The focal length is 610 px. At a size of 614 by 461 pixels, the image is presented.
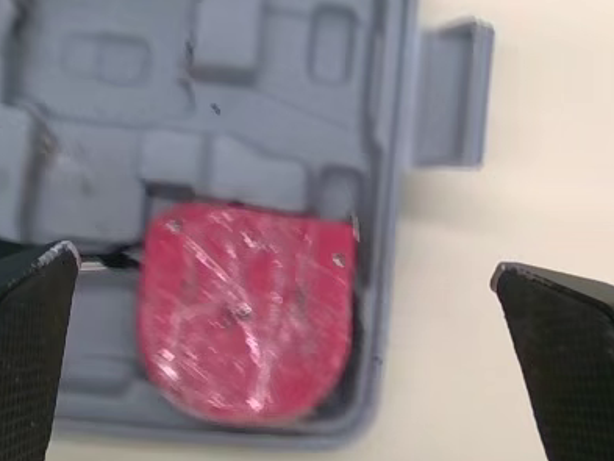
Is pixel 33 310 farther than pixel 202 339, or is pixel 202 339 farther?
pixel 202 339

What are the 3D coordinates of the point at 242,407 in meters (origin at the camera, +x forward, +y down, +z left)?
(0.162, 0.047, 0.017)

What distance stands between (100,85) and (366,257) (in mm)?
91

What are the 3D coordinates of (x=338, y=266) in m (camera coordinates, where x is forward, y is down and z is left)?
(0.172, 0.010, -0.008)

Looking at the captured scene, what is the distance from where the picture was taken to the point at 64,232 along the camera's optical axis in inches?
6.48

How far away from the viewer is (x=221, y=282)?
163 mm

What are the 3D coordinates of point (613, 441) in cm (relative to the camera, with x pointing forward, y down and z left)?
(7.5, 2.5, -3.6)

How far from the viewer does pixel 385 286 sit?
0.575 ft

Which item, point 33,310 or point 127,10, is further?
point 127,10

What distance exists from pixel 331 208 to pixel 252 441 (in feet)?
0.23

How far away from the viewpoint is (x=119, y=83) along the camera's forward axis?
170 mm

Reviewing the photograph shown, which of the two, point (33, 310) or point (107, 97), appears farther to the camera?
point (107, 97)

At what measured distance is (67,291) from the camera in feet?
0.31

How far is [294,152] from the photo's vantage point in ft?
0.58

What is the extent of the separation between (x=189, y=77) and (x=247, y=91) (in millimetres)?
17

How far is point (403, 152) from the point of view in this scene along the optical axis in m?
0.17

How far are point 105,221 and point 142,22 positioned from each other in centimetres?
5.8

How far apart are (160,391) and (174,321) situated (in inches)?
0.97

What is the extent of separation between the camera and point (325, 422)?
0.17 m

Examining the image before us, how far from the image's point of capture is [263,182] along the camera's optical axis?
0.17 meters

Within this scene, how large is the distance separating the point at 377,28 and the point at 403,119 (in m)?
0.03
